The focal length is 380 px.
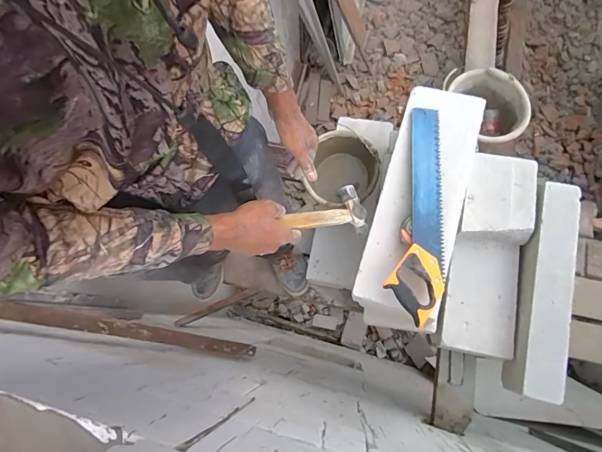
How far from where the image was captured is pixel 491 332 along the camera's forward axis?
1073 mm

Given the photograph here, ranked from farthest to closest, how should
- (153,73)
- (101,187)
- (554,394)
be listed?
(554,394)
(101,187)
(153,73)

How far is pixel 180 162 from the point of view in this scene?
48.5cm

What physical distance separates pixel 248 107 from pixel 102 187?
0.772ft

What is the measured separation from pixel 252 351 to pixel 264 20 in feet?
4.10

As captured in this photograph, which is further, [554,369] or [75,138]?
[554,369]

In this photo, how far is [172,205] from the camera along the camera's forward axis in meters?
0.52

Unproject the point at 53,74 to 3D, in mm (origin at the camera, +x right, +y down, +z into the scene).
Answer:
(-146, -90, 242)

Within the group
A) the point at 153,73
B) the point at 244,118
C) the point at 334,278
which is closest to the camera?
the point at 153,73

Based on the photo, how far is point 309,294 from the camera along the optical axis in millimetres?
1336

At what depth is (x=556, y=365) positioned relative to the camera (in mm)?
961

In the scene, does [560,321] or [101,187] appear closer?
[101,187]

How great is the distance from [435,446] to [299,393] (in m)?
0.41

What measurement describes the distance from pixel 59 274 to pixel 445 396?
3.925 feet

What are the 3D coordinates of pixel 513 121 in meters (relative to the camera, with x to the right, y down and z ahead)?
(0.779, -0.382, 1.335)

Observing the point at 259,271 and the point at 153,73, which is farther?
the point at 259,271

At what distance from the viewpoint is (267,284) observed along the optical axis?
1407 millimetres

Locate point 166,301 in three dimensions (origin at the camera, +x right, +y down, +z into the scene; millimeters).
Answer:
(-710, 402, 2121)

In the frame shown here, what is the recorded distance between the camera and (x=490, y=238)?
1.15 meters

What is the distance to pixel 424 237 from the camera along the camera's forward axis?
852 millimetres

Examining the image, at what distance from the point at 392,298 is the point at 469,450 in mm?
507

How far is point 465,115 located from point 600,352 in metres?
0.98

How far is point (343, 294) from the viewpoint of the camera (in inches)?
51.69
